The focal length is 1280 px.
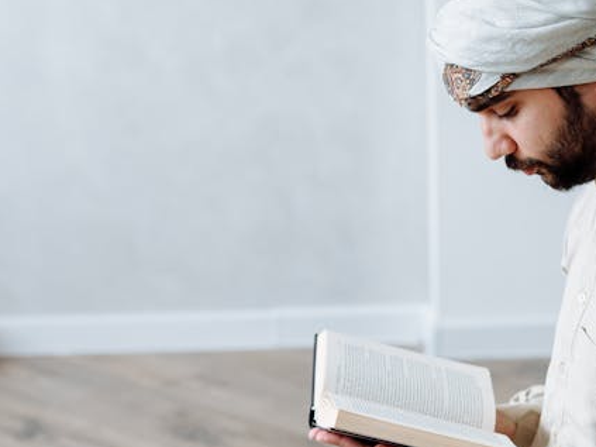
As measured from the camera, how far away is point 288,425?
10.5 ft

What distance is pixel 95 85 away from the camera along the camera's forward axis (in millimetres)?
3689

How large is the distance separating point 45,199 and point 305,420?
1079 mm

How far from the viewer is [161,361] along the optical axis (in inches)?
146

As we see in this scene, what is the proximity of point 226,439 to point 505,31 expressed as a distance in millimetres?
1965

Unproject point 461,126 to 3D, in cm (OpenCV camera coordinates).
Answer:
(45, -27, 353)

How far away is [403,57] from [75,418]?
1.37m

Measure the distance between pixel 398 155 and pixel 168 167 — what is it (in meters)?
0.67

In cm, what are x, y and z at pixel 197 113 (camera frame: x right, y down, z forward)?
(-29, -32, 371)

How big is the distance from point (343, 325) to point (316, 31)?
2.85ft

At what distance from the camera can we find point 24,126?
3710 mm

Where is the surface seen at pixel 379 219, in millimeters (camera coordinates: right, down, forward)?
(242, -12, 3785)

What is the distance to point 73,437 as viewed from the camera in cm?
315

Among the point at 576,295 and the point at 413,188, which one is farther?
the point at 413,188

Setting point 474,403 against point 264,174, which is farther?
point 264,174

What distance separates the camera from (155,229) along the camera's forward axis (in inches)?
149

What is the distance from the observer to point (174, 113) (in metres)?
3.71

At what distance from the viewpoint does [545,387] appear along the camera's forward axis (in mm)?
1600

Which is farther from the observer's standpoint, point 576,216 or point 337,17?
point 337,17

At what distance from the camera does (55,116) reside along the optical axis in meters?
3.70

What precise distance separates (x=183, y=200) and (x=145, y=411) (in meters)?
0.71
